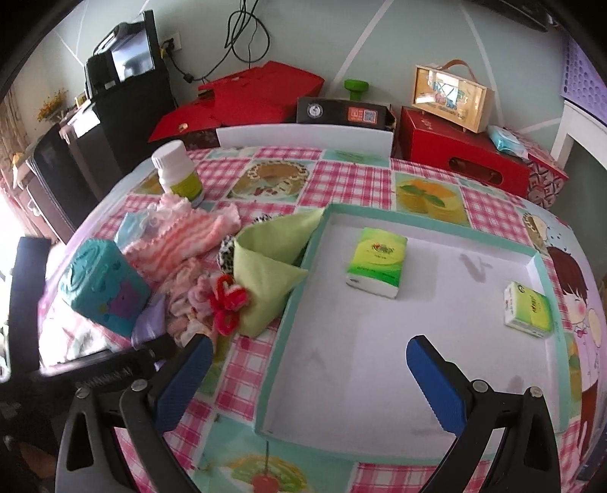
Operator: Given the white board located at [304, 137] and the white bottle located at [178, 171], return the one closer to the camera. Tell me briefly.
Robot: The white bottle, by the look of it.
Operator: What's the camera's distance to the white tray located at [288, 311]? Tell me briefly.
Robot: Somewhere near 17.4 centimeters.
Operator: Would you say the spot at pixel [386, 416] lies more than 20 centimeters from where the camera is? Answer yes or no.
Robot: No
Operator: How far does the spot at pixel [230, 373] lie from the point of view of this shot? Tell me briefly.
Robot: Roughly 17.5 centimeters from the viewpoint.
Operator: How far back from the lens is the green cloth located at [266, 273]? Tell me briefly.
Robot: Approximately 17.4 centimeters.
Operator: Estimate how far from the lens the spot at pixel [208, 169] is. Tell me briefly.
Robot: 38.6 centimeters, roughly.
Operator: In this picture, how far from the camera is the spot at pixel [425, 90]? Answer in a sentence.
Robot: That's 41.6 centimeters.
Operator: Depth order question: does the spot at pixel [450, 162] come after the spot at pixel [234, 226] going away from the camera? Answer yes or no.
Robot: Yes
